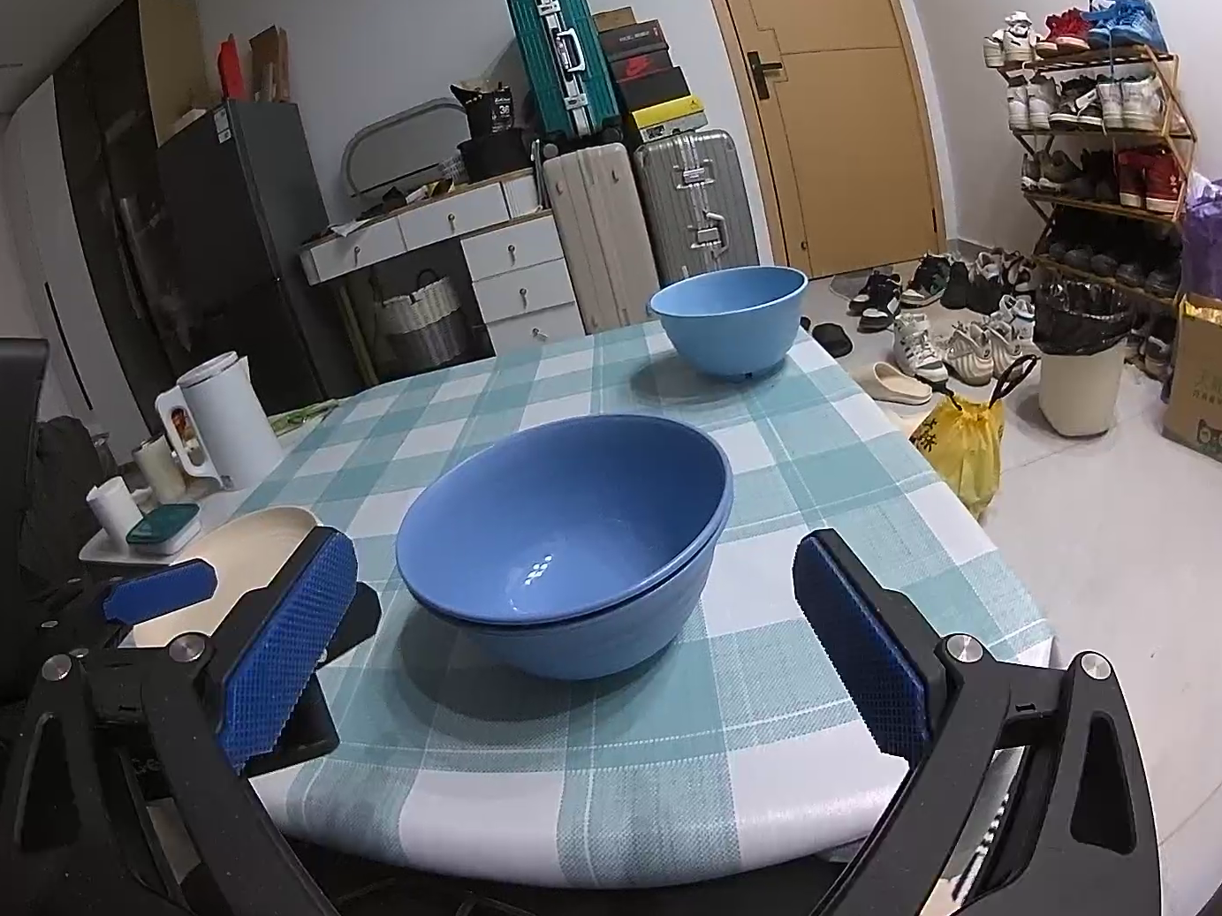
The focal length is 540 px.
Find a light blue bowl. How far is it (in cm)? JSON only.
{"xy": [733, 324], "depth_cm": 47.3}
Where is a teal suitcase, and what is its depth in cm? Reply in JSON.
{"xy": [557, 37], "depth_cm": 157.8}
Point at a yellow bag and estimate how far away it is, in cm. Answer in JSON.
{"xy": [959, 435], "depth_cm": 73.4}
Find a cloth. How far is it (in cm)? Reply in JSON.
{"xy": [733, 754], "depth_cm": 19.0}
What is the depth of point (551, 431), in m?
0.34
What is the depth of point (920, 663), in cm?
6.2
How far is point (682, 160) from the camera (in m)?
1.67
